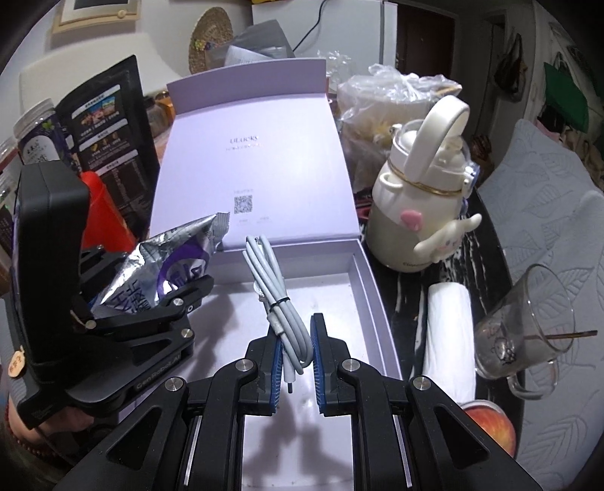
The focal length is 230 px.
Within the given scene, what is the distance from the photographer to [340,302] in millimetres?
236

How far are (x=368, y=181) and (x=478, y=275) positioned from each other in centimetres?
21.5

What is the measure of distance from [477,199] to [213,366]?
525 millimetres

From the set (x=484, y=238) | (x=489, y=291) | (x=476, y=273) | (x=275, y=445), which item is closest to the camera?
(x=275, y=445)

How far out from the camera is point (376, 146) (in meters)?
0.284

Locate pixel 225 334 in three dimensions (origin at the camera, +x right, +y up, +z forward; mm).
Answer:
(-73, -77, 218)

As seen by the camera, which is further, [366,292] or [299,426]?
[366,292]

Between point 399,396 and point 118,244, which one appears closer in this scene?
point 399,396

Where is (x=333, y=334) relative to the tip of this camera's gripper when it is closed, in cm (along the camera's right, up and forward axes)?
(3.4, -3.8, 8.5)

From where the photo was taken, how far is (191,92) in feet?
0.786

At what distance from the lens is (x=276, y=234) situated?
0.715ft

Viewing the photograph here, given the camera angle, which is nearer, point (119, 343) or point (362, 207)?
point (119, 343)

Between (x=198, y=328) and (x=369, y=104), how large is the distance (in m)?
0.324

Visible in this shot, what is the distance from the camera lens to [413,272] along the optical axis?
10.21 inches

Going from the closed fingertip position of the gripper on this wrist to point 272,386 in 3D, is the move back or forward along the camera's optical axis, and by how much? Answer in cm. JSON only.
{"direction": "back", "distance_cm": 5.9}

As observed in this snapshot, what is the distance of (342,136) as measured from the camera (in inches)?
10.95

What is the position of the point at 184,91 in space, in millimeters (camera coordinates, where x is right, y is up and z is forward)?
(-157, 233, 235)

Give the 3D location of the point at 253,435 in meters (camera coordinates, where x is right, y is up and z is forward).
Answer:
(-0.038, -0.153, 0.155)

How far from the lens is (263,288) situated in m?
0.111

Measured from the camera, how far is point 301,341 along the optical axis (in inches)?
3.89

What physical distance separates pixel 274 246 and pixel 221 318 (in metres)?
0.094

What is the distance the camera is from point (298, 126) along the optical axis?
0.250 metres

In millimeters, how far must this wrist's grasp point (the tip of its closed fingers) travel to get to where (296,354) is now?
32

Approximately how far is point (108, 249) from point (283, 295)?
0.251 meters

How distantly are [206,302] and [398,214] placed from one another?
0.216m

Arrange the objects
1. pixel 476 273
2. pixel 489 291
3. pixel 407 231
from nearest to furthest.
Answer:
pixel 407 231 < pixel 489 291 < pixel 476 273

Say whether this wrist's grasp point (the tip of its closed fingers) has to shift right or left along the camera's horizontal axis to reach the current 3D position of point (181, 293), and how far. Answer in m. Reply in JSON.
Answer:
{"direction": "left", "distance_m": 0.081}
